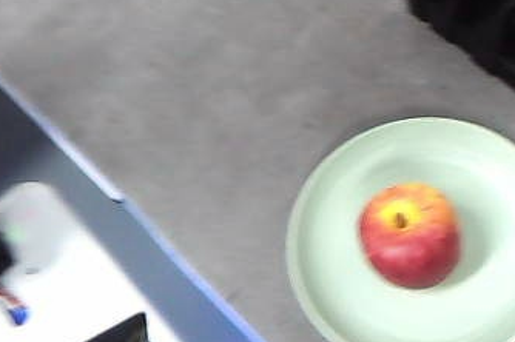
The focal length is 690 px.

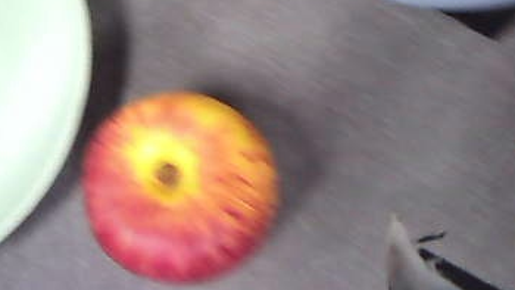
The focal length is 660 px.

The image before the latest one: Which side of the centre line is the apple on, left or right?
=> right
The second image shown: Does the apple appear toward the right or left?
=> left
